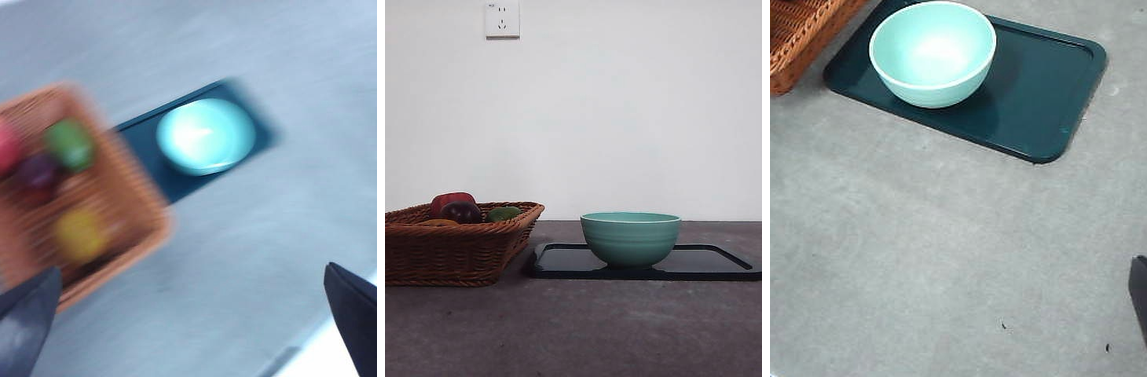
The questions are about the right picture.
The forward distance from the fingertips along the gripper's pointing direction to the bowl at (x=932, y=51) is 43.1cm.
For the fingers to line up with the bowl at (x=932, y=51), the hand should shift 0.8cm to the left.
